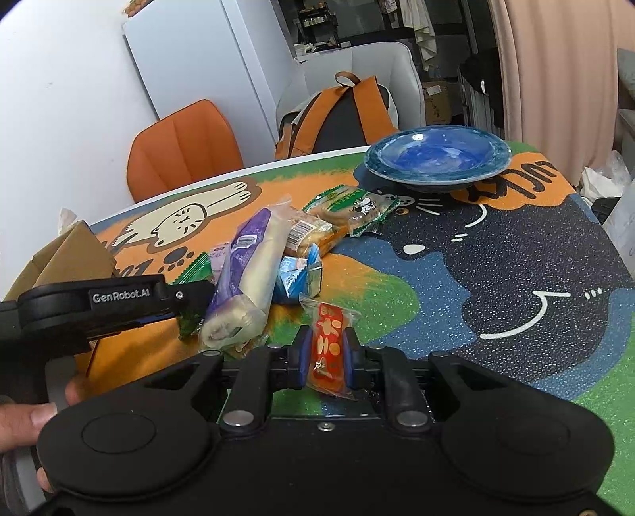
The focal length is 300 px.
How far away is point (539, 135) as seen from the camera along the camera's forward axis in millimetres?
1095

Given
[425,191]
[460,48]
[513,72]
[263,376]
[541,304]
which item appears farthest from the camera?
[460,48]

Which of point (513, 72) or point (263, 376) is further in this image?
point (513, 72)

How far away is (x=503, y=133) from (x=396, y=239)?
151.8 centimetres

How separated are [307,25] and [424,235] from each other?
9.807ft

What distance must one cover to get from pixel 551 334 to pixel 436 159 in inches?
9.16

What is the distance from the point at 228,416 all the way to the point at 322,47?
113.82 inches

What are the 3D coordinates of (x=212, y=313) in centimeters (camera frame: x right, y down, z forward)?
(-6.8, 3.1, 16.7)

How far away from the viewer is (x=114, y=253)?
410 millimetres

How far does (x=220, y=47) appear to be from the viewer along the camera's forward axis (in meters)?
0.802

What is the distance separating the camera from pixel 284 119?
2.573ft

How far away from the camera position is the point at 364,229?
0.789 ft

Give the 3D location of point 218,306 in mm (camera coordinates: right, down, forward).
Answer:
(-63, 26, 167)

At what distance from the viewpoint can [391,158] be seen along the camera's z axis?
305 millimetres

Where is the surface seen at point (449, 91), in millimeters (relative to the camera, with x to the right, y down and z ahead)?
(1110, -1539, 2186)

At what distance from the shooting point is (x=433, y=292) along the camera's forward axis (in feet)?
0.610

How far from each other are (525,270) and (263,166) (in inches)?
16.54

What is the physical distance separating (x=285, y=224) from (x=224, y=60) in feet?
3.211

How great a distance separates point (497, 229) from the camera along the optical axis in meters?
0.211

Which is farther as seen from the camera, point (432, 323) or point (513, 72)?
point (513, 72)

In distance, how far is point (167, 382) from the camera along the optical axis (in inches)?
2.84

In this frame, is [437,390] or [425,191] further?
[425,191]

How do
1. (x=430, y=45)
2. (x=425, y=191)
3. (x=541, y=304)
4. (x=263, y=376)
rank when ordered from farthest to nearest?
(x=430, y=45), (x=425, y=191), (x=541, y=304), (x=263, y=376)
